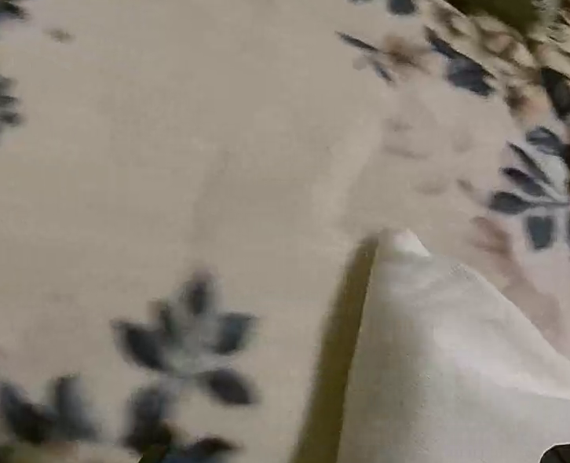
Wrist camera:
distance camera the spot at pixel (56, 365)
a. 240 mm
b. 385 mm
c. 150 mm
c. 150 mm
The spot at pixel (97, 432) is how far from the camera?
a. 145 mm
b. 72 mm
a. 145 mm
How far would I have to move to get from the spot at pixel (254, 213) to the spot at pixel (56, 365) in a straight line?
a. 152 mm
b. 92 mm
b. 92 mm
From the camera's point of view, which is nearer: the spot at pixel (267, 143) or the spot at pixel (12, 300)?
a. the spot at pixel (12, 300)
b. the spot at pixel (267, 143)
a. the spot at pixel (12, 300)
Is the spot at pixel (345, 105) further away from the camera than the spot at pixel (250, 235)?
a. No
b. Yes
b. Yes
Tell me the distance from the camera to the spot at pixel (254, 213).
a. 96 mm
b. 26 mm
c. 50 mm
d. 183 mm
d. 183 mm
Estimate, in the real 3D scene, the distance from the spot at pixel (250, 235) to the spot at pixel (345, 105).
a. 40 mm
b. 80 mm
b. 80 mm
